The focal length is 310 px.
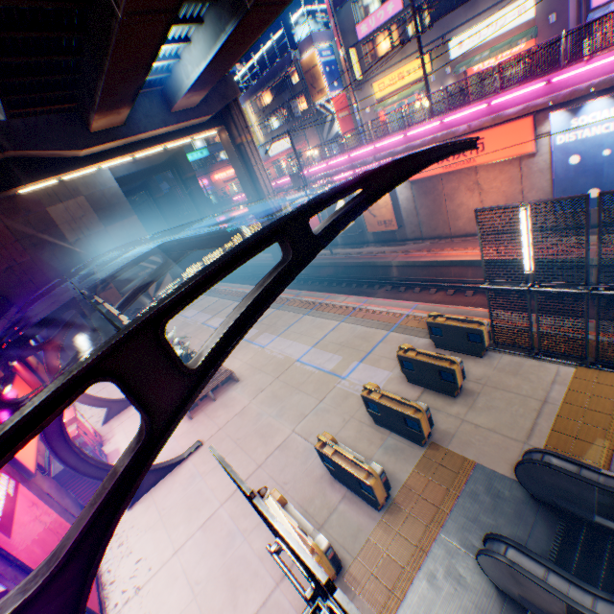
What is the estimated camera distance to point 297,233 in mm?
4914

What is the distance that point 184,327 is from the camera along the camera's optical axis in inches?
958

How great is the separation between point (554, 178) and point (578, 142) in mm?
1567

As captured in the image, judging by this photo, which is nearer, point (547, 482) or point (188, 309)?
point (547, 482)

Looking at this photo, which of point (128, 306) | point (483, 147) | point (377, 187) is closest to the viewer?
point (377, 187)

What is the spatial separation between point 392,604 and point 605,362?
8200 mm

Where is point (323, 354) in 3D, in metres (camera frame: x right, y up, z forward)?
(0.77, -2.17, 14.00)

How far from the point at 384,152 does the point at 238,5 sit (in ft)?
35.9

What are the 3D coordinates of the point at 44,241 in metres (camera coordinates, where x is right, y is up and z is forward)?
(-21.90, 5.49, 25.62)

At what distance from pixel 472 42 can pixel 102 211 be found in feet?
108

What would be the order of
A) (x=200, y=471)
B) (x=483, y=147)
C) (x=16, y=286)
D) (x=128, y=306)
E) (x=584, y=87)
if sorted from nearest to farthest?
1. (x=128, y=306)
2. (x=200, y=471)
3. (x=584, y=87)
4. (x=483, y=147)
5. (x=16, y=286)

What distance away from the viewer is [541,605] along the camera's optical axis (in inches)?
191

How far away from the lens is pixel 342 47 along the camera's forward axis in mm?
28922

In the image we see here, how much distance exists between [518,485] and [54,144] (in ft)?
84.9

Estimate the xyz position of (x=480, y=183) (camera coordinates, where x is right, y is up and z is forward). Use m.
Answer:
(9.50, 6.76, 16.84)

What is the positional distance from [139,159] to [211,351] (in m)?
35.7

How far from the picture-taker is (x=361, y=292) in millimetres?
21047

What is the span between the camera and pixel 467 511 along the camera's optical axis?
266 inches

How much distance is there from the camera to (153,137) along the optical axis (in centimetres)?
2216

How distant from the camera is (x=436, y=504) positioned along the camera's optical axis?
280 inches

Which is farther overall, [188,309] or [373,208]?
[188,309]

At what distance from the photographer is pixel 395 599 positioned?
5.95m
